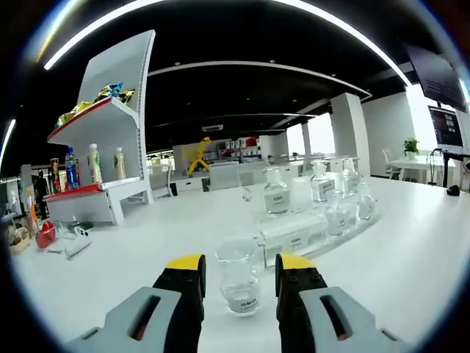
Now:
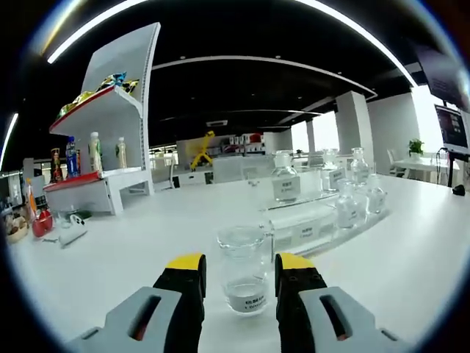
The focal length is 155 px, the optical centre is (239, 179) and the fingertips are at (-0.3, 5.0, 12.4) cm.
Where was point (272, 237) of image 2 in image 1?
[263, 247]
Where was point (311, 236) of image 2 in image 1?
[300, 245]
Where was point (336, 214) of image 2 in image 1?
[326, 223]
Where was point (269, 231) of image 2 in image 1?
[261, 241]
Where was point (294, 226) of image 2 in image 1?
[284, 236]
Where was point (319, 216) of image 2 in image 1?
[308, 226]
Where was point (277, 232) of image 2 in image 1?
[269, 242]
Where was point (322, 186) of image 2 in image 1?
[313, 196]
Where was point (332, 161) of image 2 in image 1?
[322, 173]
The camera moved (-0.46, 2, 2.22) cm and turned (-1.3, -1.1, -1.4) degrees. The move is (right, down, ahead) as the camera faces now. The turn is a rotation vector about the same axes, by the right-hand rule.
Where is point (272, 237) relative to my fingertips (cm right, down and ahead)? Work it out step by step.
Match in image 1: (263, 247)
Lens distortion: small
Without the rotation = (263, 247) rotated by (1.3, 1.1, 1.4) degrees = (264, 244)
Parallax in x = 264 - 272 = -8 px, too small to triangulate
Estimated depth ≈ 20.2 cm
Right of the camera ≈ 4.5 cm
Down from the camera ≈ 8.2 cm
From the fingertips = (right, down, depth) - fingertips = (4.5, 8.2, 20.2) - (-0.3, 5.0, 12.4) = (4.8, 3.2, 7.8) cm
Would the fingertips close on that exact spot? no
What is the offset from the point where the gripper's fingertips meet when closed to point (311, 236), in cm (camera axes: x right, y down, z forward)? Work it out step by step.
Match in image 1: (300, 245)
Lens distortion: noticeable, but triangulation still works here
Without the rotation = (300, 245) rotated by (1.3, 1.1, 1.4) degrees = (301, 243)
Parallax in x = 301 - 311 = -10 px
Pixels from centre = 301 - 239 = 62 px
Depth = (focal length × move right - pixels from centre × move ahead) / parallax = (155 × (-0.46) - 62 × 2.22) / (-10) = (-71.3 - 137.64) / (-10) = -208.94 / (-10) = 20.9 cm
Right of the camera ≈ 11.1 cm
Down from the camera ≈ 8.8 cm
From the fingertips = (right, down, depth) - fingertips = (11.1, 8.8, 20.9) - (-0.3, 5.0, 12.4) = (11.4, 3.8, 8.5) cm
Would the fingertips close on that exact spot? no
